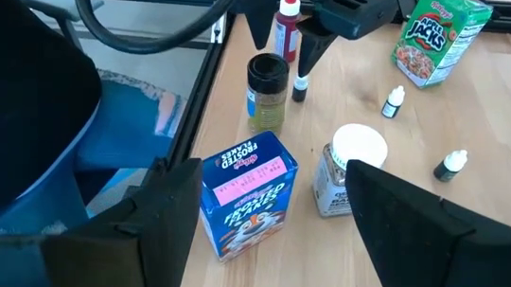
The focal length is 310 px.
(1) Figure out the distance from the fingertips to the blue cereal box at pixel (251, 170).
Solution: 110 mm
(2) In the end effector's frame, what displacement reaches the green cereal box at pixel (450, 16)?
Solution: 237 mm to the right, then 44 mm up, then 299 mm forward
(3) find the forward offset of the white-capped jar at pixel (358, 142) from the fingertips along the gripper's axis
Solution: 138 mm
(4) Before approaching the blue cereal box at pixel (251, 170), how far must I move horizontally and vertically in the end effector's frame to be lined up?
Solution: 8 mm to the left, then 53 mm down
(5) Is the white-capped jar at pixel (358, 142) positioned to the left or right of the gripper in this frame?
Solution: right
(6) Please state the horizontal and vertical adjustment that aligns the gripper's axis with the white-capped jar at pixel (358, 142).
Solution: 81 mm to the right, then 51 mm down
